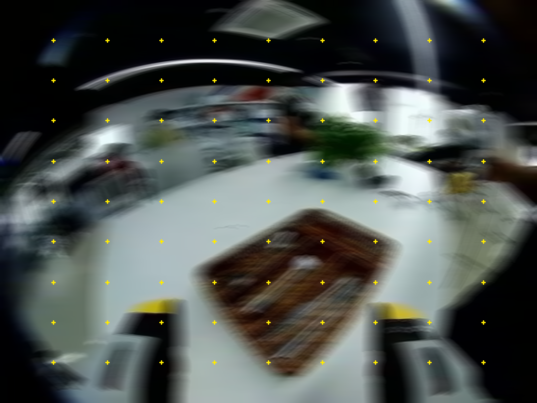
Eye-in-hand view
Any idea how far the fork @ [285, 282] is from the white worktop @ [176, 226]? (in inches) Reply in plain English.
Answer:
The segment joining the fork @ [285, 282] and the white worktop @ [176, 226] has a length of 16.8 inches.
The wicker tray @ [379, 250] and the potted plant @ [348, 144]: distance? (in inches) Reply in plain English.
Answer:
Taking depth into account, the wicker tray @ [379, 250] and the potted plant @ [348, 144] are 18.3 inches apart.
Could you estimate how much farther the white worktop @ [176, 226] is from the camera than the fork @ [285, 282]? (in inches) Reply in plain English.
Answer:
The white worktop @ [176, 226] sits deeper in the scene than the fork @ [285, 282], by 8.1 inches.
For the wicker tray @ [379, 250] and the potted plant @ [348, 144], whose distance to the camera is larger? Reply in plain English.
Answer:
Of the pair the wicker tray @ [379, 250] and the potted plant @ [348, 144], the one farther out is the potted plant.
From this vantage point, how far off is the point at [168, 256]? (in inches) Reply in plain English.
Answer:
The z-distance from the camera to the point at [168, 256] is 16.0 inches.
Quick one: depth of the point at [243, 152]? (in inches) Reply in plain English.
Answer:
From the look of it, the point at [243, 152] is 111.1 inches from the camera.
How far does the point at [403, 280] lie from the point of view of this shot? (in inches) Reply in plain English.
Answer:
Along the camera's viewing axis, the point at [403, 280] is 12.3 inches out.
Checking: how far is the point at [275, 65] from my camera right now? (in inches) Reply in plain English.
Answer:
The distance from the camera to the point at [275, 65] is 127.8 inches.
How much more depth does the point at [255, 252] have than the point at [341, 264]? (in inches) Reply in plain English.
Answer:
Along the viewing axis, the point at [255, 252] lies beyond the point at [341, 264] by 2.1 inches.
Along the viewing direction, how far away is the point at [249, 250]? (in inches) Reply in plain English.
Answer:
The point at [249, 250] lies at roughly 15.2 inches from the camera.
